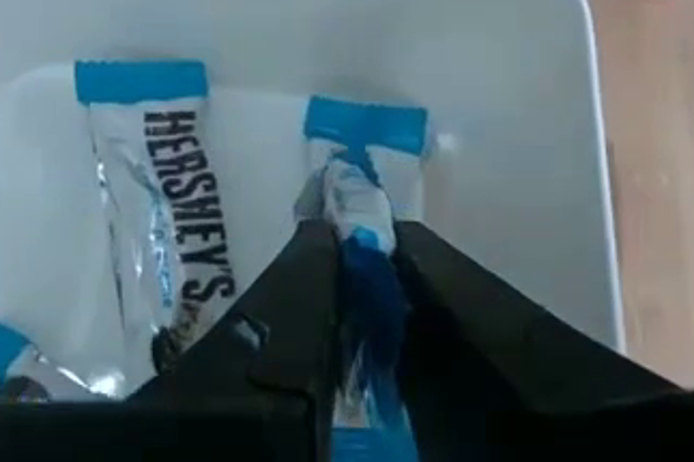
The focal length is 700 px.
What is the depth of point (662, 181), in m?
0.216
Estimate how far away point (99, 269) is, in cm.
16.7
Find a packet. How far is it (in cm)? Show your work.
Position in the image: (145, 97)
Opposite edges: (111, 225), (221, 205)
Size in pixels = √((221 − 111)² + (225 − 205)²) = 112 px
True size ≈ 2.6 cm
Distance = focal length × true size / size in pixels = 700 × 2.6 / 112 = 16.2 cm
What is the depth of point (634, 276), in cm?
20.2
